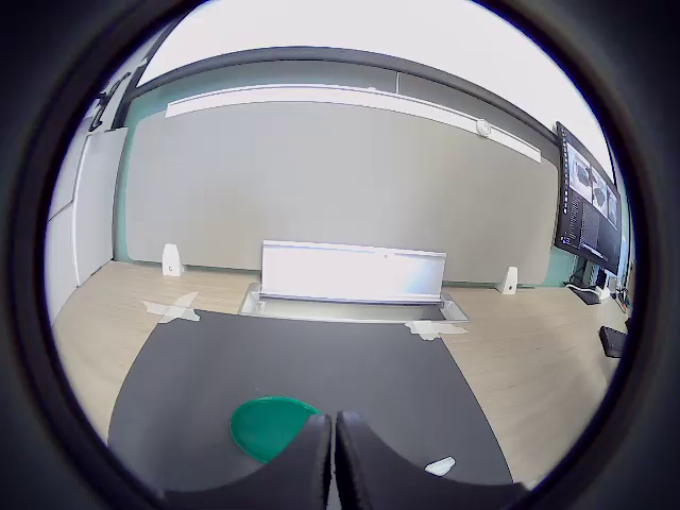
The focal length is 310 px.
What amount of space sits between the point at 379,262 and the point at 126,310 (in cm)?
44.5

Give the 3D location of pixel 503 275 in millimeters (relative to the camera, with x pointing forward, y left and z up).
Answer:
(559, -344, -26)

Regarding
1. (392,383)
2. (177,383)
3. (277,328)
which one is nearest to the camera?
(177,383)

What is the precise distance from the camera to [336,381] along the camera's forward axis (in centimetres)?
29.3

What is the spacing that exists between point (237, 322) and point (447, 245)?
0.378 metres

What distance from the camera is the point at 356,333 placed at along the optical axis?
1.276ft

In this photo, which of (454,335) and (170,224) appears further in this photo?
(170,224)

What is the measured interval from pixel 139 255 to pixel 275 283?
12.32 inches

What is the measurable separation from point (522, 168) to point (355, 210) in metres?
0.375

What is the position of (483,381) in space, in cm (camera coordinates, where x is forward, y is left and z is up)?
(29.1, -16.9, -14.3)

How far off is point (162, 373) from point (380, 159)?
44.4cm

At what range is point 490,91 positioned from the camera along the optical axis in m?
0.420

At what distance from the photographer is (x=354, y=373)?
0.309m

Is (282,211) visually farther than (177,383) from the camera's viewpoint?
Yes

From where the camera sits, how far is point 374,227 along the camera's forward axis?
0.497m

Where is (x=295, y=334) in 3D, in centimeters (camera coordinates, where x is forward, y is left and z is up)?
(37.0, 5.9, -8.9)

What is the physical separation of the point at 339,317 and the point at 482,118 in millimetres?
481

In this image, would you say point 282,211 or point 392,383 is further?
point 282,211

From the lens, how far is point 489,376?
0.300 metres

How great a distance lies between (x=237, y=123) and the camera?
410 mm

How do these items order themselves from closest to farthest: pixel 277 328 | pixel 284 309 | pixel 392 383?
pixel 392 383 < pixel 277 328 < pixel 284 309

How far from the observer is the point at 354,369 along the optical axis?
1.036 feet

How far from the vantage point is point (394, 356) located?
34.3 cm
